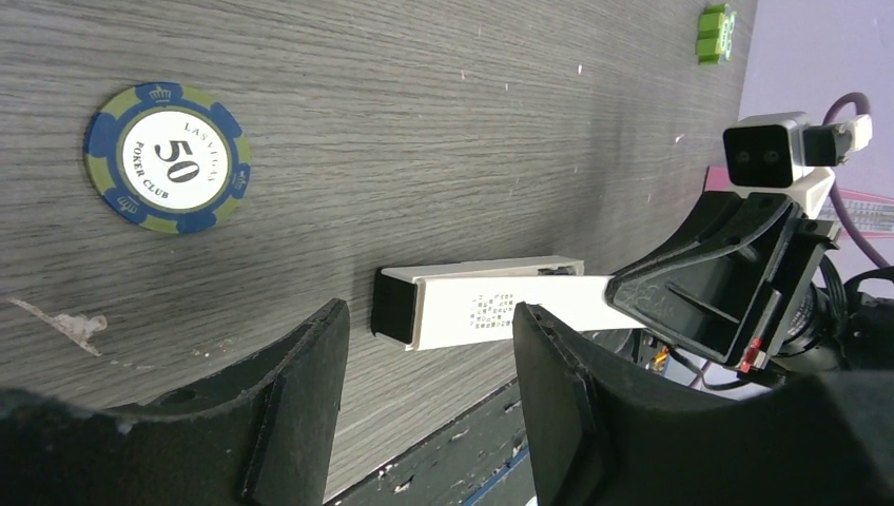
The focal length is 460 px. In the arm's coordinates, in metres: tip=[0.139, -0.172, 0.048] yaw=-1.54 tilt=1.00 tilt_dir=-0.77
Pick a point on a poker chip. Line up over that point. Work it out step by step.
Poker chip: pixel (166, 144)
Where the gripper would land: (352, 282)
Gap right in the picture ≈ -0.060 m
Gap up in the picture ≈ 0.053 m
Picture right, in the arm's axes = (cos(yaw), sin(yaw)) = (cos(-1.54), sin(-1.54)) = (0.031, -1.000)
Picture up, in the arm's axes = (-sin(yaw), cos(yaw)) = (1.000, 0.031)
Move = gap right × picture right + gap up × picture up = -0.060 × (0.031, -1.000) + 0.053 × (1.000, 0.031) = (0.051, 0.062) m
New position = tip + move = (0.139, -0.172) + (0.051, 0.062) = (0.190, -0.110) m
Length of the move = √(0.051² + 0.062²) = 0.080 m
Lined up before moving (within 0.02 m)? 0.080 ≥ 0.02, so no
